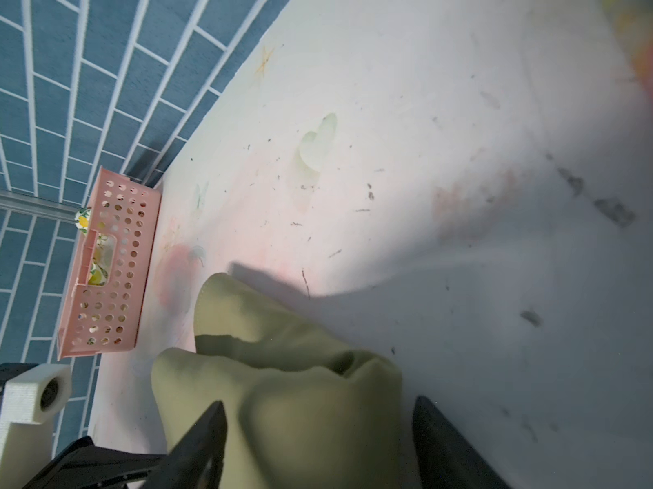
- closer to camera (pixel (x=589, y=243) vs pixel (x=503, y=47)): Pixel (x=589, y=243).
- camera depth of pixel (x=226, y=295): 17.7 cm.
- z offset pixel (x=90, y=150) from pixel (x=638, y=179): 39.3 cm.
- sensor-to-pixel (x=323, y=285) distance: 14.3 cm.
